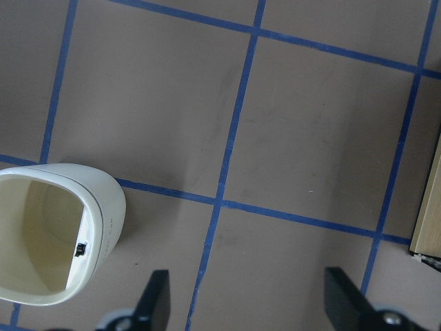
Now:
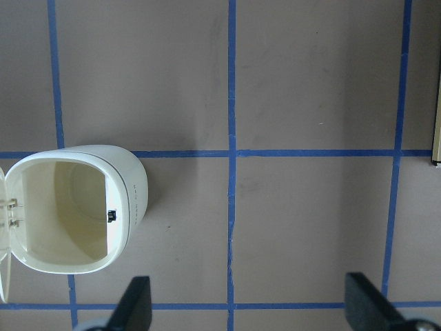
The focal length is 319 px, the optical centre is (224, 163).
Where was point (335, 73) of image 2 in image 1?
[333, 146]
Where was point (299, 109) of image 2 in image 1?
[292, 173]
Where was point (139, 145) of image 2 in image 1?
[125, 173]
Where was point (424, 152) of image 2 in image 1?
[403, 240]
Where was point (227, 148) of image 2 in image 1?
[214, 196]
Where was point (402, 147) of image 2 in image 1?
[384, 231]
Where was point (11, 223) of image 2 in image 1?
out of view
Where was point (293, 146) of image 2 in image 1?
[280, 208]
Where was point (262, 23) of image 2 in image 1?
[273, 84]
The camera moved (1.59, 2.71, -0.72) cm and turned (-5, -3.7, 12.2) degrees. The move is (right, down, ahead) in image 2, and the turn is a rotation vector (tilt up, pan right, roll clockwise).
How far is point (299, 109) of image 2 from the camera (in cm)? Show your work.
In image 1: (292, 173)
Lens distortion: small
With the camera's turn undone = (292, 173) rotated by (5, 3.7, -12.2) degrees = (312, 128)
Disparity in y = 128 - 109 = 19 px
Pixels from centre = 128 - 163 = -35 px
Depth = (focal length · move down - pixels from centre · move ahead) / disparity = (319 · 2.71 - (-35) · (-0.72)) / 19 = (864.49 - 25.2) / 19 = 839.29 / 19 = 44.2 cm
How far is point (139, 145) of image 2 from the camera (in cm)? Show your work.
In image 1: (125, 173)
Lens distortion: small
With the camera's turn undone = (125, 173) rotated by (5, 3.7, -12.2) degrees = (148, 164)
Disparity in y = 164 - 145 = 19 px
Pixels from centre = 164 - 163 = 1 px
Depth = (focal length · move down - pixels from centre · move ahead) / disparity = (319 · 2.71 - 1 · (-0.72)) / 19 = (864.49 - (-0.72)) / 19 = 865.21 / 19 = 45.5 cm
